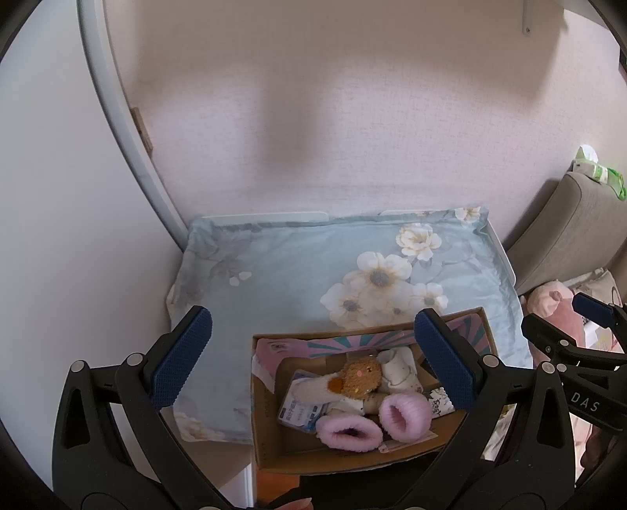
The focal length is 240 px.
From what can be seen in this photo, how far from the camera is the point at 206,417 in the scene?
0.311 metres

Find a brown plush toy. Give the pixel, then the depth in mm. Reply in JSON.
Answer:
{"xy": [359, 375], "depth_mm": 299}

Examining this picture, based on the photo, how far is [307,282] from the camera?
45.7cm

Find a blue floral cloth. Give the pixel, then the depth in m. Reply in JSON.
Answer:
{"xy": [297, 274], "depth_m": 0.466}

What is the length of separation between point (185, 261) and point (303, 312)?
268mm

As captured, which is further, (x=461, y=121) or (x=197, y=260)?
(x=197, y=260)

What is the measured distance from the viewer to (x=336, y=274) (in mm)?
465

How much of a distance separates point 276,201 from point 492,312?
1.824 feet

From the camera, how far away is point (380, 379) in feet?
0.997

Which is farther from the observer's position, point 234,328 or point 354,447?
point 234,328

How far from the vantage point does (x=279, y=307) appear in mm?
428

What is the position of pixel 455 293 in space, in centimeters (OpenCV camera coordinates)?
(31.9, 8.7, 46.2)

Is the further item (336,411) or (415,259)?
(415,259)

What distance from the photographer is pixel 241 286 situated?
450 millimetres

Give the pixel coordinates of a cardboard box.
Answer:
[270,443]

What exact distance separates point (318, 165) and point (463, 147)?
0.969 feet

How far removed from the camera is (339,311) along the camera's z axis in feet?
1.388

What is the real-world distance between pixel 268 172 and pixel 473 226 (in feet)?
1.804

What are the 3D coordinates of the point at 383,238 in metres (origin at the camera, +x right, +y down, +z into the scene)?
(0.157, -0.034, 0.514)

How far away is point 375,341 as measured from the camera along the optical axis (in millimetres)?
327
